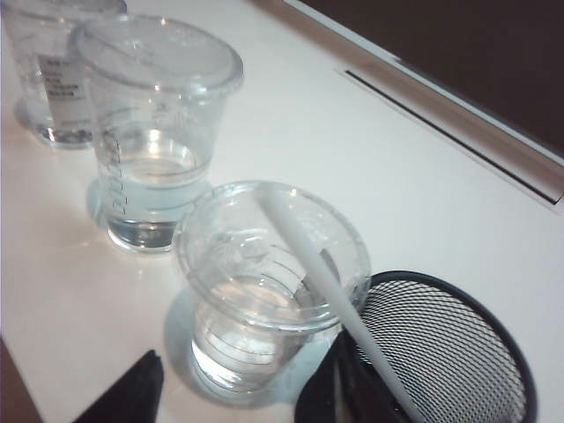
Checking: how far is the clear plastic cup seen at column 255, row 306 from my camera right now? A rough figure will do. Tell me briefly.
Around 16 centimeters.

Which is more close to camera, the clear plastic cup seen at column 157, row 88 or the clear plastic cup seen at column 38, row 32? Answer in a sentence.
The clear plastic cup seen at column 157, row 88 is closer to the camera.

